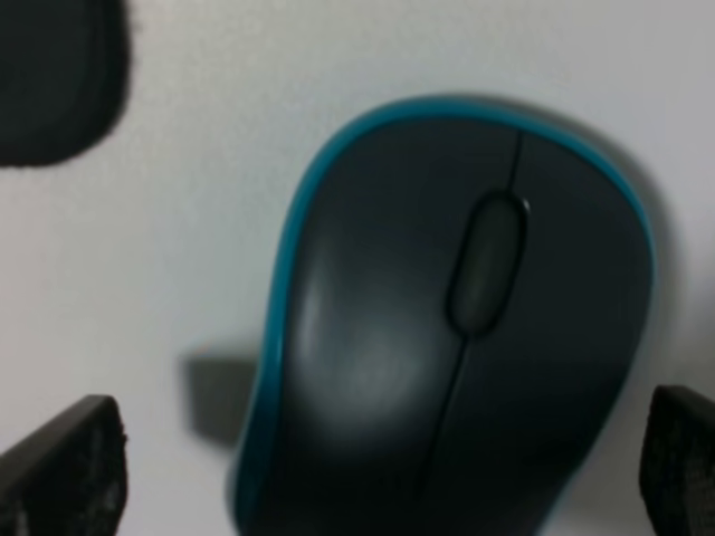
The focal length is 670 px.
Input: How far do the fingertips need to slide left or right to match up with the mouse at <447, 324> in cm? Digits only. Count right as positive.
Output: +0.8
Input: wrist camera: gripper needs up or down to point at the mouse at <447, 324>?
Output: up
